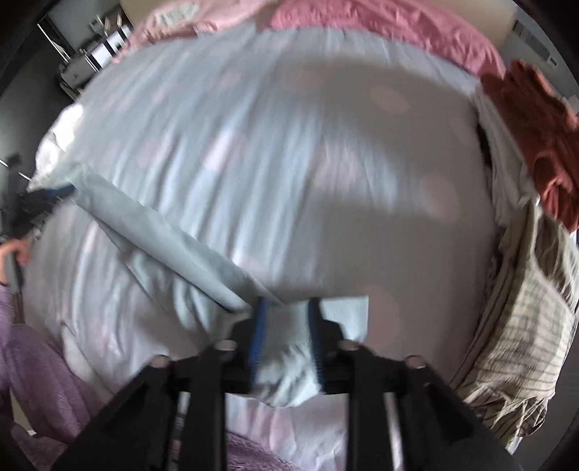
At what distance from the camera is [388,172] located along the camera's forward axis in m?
0.25

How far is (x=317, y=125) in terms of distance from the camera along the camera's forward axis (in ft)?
0.90

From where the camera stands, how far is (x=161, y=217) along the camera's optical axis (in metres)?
0.27

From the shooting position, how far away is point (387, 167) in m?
0.25

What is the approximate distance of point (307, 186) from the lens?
0.838ft

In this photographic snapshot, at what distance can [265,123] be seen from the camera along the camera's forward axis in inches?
11.27

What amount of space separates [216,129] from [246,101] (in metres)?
0.07

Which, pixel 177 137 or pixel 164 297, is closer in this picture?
pixel 164 297

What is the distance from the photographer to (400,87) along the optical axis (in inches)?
10.93

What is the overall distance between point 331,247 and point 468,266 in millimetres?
177

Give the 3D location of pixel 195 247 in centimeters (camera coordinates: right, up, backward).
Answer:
(-10.4, 0.2, -25.0)

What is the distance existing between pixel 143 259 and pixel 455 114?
0.53m

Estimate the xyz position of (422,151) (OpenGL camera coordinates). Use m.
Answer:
(0.186, 0.133, -0.249)

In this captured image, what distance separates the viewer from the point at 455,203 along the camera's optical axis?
0.749 feet

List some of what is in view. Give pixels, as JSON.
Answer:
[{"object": "purple sleeve", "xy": [36, 380]}, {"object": "rust-red garment", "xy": [525, 127]}]

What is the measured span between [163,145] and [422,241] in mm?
397

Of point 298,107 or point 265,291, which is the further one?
point 298,107

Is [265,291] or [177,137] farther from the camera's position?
[177,137]
